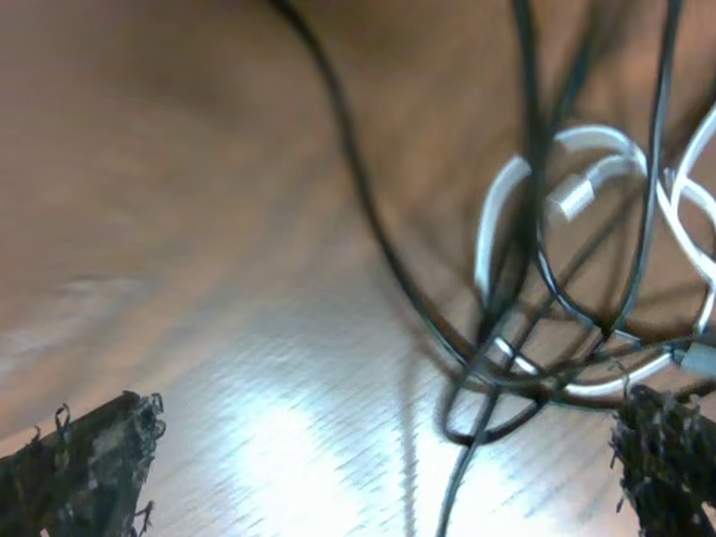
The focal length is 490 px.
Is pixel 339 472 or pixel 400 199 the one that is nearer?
pixel 400 199

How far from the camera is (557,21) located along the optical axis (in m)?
0.192

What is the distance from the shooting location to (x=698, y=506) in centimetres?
6.5

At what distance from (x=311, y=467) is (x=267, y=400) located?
0.039 m

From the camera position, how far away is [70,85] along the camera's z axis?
0.181m

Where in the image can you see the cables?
(557, 322)

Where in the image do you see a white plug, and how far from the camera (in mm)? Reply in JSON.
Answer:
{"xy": [581, 190], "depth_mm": 203}

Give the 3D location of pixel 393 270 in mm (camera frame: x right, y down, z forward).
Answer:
(15, 1, 207)

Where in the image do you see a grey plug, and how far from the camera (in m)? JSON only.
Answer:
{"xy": [715, 360], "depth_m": 0.219}

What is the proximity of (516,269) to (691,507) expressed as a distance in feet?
0.493

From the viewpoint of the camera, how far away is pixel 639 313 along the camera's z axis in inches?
8.75

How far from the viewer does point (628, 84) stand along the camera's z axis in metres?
0.200

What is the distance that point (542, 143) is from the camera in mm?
201

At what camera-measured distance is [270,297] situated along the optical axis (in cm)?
20.5

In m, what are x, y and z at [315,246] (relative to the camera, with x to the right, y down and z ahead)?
(-0.017, -0.009, 0.202)

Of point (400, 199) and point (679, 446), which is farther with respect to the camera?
point (400, 199)

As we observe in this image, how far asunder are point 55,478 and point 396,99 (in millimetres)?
167

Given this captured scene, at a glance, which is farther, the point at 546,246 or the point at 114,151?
the point at 546,246

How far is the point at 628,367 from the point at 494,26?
0.167 meters

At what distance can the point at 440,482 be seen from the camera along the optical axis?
23.1 centimetres
